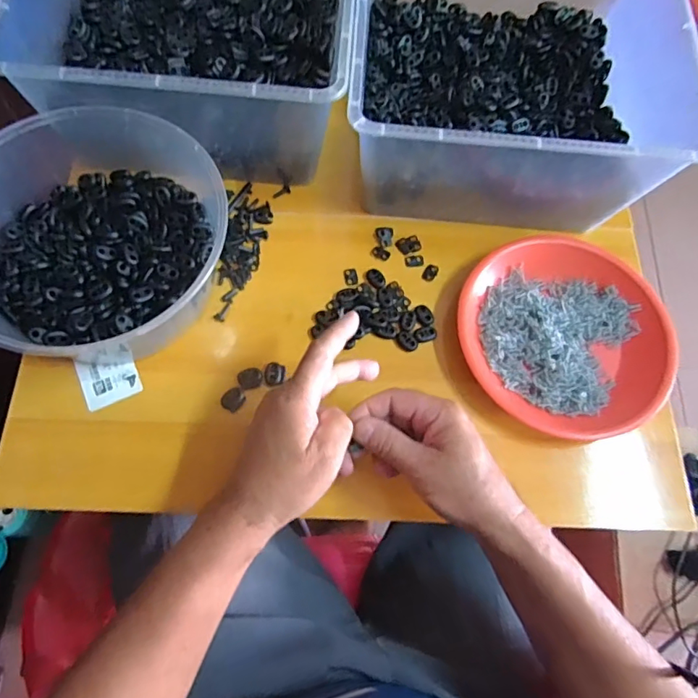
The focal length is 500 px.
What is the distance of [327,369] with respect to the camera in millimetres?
361

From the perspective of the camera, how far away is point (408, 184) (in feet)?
1.618

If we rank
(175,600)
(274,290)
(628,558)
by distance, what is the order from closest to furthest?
1. (175,600)
2. (274,290)
3. (628,558)

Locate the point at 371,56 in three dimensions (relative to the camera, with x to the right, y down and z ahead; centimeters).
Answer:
(2.4, -32.6, 55.1)

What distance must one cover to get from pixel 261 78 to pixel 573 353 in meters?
0.401

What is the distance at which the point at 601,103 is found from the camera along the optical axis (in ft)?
1.814

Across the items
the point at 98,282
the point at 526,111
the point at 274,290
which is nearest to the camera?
the point at 98,282

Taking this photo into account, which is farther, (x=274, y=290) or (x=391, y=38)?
(x=391, y=38)

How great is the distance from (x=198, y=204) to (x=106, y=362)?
0.169 metres

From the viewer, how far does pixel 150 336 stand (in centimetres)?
44.9

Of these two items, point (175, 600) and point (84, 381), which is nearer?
point (175, 600)

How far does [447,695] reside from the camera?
437 millimetres

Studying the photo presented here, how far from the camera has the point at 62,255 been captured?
1.444 ft

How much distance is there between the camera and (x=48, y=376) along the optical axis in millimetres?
442

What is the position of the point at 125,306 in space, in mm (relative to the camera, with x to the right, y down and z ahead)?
(-199, -38, 433)

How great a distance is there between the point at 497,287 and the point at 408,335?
10.2 cm

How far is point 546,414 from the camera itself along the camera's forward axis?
17.97 inches

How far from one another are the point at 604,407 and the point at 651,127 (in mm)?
263

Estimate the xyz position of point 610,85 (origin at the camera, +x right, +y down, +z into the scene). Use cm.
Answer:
(27.7, -28.2, 54.6)

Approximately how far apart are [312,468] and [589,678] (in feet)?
0.760

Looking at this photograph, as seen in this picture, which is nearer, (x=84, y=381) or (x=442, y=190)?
(x=84, y=381)

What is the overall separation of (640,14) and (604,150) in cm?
23.7

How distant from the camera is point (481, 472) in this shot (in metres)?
0.357
